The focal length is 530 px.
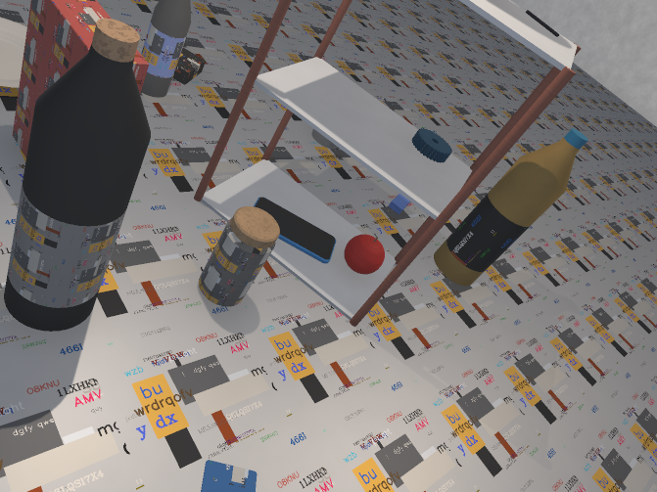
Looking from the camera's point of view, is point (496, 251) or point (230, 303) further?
point (496, 251)

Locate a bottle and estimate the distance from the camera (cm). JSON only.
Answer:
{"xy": [77, 183], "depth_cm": 40.1}

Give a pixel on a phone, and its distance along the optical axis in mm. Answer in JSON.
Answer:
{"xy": [300, 232], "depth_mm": 817}

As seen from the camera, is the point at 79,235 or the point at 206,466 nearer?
the point at 79,235

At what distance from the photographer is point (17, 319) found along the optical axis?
1.676 feet

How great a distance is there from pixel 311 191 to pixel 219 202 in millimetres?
208

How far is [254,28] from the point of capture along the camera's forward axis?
1342 millimetres

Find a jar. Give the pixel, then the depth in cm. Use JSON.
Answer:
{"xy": [239, 256], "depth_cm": 59.3}

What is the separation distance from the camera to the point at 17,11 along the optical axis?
34.83 inches

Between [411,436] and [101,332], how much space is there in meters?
0.390

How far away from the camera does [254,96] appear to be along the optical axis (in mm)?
1086

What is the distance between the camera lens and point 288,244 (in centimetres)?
79.6

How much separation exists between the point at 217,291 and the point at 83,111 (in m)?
0.302

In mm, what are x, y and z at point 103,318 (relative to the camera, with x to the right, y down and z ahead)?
(-245, 79, 561)

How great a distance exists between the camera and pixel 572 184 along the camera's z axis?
1701mm

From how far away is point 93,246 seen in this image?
1.506 ft

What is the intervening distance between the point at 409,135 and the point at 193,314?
0.396 meters

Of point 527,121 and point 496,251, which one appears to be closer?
point 527,121

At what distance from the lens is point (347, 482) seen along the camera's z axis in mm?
571

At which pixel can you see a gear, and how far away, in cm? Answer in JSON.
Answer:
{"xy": [432, 145], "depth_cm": 73.8}

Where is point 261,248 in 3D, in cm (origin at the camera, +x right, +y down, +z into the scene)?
(-7.6, 0.3, 59.6)
